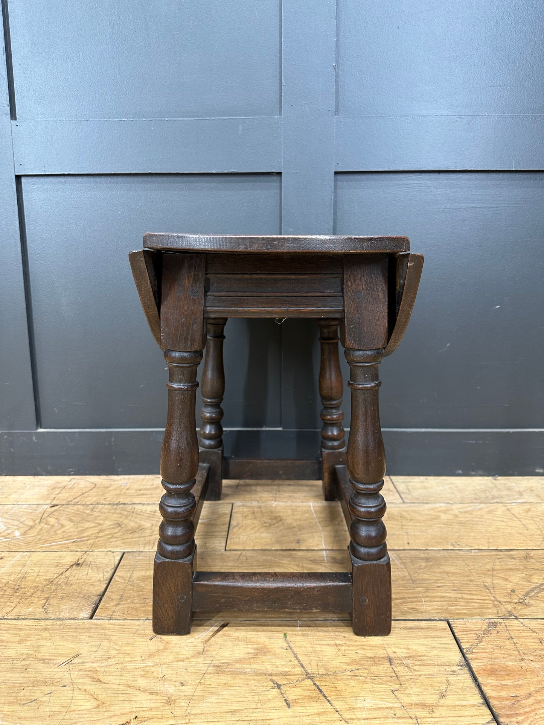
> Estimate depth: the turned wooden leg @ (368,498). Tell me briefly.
Approximately 0.783 m.
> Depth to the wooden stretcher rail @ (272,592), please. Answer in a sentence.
It's roughly 0.773 m from the lens.
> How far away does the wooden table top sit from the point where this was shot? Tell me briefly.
0.695 m or so.
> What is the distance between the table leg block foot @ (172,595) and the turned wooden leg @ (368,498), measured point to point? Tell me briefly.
Straight line: 0.265 m.
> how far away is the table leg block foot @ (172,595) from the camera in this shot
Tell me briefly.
Approximately 0.774 m.
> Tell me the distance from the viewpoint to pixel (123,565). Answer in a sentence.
The camera is 0.915 m from pixel (123,565).
